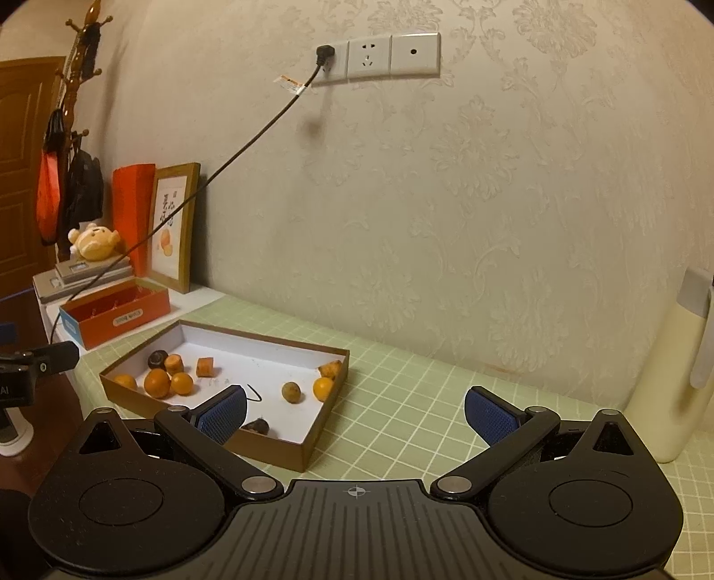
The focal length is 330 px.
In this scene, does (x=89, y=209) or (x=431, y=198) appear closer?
(x=431, y=198)

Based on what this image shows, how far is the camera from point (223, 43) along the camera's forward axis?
2.050 feet

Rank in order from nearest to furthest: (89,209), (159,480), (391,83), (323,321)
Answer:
1. (159,480)
2. (391,83)
3. (323,321)
4. (89,209)

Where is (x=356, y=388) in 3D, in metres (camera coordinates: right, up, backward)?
(0.000, -0.121, -0.493)

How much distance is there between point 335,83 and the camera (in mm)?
533

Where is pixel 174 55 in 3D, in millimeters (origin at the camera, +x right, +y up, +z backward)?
(-601, 833, -731)

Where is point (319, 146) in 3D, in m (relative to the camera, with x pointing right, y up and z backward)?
(-0.072, 0.315, -0.593)

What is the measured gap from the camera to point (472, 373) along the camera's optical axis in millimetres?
535

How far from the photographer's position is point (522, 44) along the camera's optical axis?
0.353 metres

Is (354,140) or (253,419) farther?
(354,140)

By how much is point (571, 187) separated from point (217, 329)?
2.054ft

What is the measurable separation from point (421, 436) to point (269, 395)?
0.722ft

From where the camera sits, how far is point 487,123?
436 mm

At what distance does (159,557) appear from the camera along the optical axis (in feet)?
0.108

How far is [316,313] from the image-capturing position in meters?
0.716

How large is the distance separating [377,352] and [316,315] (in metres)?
0.189

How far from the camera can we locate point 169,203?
811 millimetres

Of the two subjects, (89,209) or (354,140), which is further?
(89,209)

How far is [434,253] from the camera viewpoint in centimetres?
55.0

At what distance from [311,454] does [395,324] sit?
32.9 cm

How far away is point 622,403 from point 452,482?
1.967ft

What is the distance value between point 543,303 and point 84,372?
31.20 inches

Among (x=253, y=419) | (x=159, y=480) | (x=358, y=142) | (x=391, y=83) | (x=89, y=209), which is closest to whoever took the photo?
(x=159, y=480)
